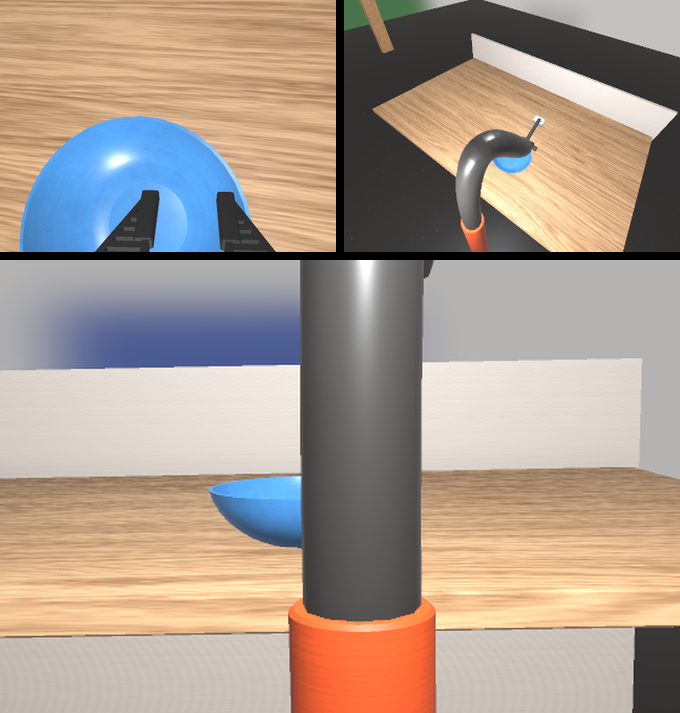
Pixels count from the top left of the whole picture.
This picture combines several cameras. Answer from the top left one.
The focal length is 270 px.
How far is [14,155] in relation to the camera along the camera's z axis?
319 millimetres

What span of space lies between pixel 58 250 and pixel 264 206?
0.199 m

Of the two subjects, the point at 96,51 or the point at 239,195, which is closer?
the point at 239,195

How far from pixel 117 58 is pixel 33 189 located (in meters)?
0.161

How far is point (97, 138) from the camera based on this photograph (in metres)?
0.256

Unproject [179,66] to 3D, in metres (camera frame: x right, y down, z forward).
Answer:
(0.013, -0.065, 0.295)

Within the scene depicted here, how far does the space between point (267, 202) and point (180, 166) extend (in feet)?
0.297

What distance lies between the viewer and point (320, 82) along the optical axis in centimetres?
26.0

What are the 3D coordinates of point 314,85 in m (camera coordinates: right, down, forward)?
(0.147, -0.040, 0.261)

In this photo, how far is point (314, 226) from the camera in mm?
240

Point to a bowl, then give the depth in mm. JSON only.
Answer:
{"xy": [117, 181], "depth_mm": 281}

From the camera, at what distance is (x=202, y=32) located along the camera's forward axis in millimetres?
296

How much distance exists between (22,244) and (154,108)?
172mm

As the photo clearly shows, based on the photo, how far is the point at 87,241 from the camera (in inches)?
10.72

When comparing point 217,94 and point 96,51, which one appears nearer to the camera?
point 217,94

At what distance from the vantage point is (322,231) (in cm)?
23.8

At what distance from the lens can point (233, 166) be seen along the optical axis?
26.5cm
